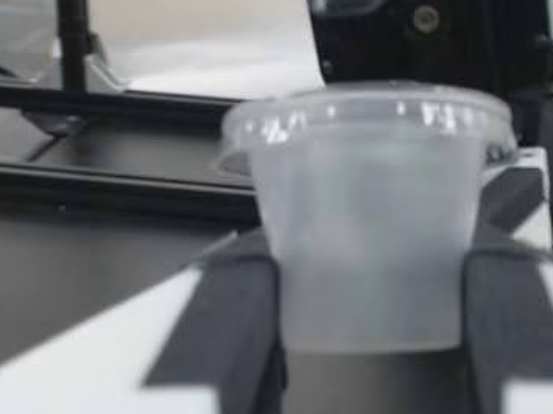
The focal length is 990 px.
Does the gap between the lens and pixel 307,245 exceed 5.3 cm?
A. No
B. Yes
B. Yes
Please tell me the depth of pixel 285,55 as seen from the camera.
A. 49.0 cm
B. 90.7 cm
B. 90.7 cm
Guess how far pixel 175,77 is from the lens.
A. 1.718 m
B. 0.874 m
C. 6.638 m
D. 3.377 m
B. 0.874 m
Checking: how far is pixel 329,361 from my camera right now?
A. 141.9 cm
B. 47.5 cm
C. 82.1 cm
B. 47.5 cm
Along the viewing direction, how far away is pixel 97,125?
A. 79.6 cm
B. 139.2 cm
A. 79.6 cm
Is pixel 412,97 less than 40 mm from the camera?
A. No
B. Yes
A. No
